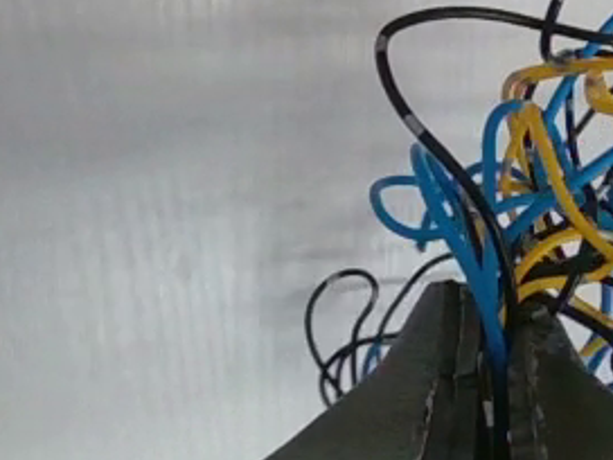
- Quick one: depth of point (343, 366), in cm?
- About 24.4 centimeters
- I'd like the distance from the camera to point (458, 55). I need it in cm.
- About 22.7 centimeters
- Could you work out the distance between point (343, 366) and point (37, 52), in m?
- About 0.101 meters
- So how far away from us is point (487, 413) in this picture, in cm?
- About 9.7 centimeters
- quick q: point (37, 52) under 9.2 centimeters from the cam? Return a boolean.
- False
